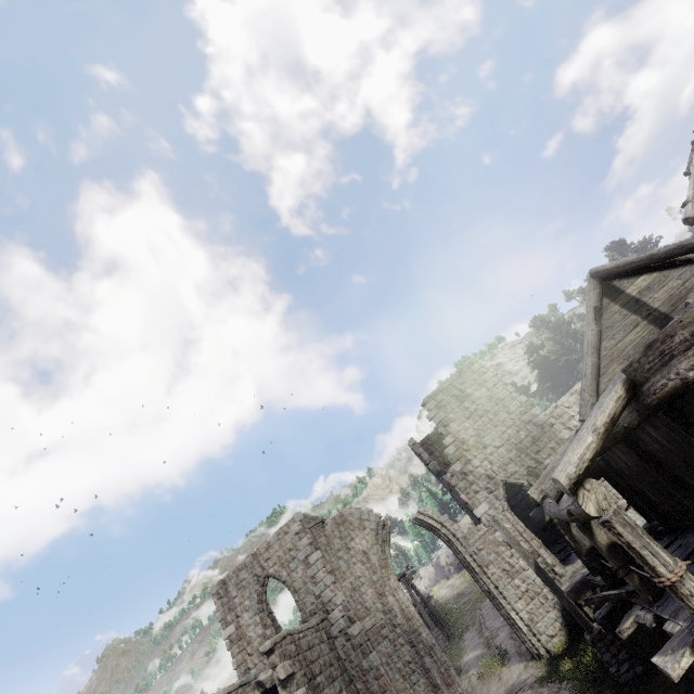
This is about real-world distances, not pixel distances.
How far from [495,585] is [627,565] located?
9.59m

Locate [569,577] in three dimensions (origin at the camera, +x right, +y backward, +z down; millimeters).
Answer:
(9016, -14039, 9323)

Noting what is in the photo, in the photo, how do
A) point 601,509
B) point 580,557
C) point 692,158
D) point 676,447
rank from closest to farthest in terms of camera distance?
point 601,509, point 676,447, point 580,557, point 692,158

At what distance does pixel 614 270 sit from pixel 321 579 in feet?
58.1

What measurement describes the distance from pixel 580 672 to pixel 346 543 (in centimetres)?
983

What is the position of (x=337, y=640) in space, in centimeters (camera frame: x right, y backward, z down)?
(-40, -1523, 1287)

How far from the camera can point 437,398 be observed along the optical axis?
65.0ft

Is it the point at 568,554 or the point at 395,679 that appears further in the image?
the point at 568,554

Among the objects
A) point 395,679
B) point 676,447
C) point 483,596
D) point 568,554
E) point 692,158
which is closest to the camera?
point 676,447

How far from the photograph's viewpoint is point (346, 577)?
54.7 feet

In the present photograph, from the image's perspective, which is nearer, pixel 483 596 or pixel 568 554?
pixel 568 554

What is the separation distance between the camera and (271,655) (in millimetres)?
11695

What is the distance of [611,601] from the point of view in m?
7.73

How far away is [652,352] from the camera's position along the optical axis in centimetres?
561

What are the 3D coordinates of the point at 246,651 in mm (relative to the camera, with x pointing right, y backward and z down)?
(-4670, -16156, 14162)

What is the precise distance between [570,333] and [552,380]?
7.10 m

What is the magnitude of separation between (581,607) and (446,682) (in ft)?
20.2

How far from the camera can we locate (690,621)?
18.2 feet

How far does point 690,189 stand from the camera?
16.6 metres

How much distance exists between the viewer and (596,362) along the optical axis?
430 inches

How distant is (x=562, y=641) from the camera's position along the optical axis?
13.4 meters

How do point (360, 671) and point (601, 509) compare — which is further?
point (360, 671)

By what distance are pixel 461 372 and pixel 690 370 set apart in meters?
15.2
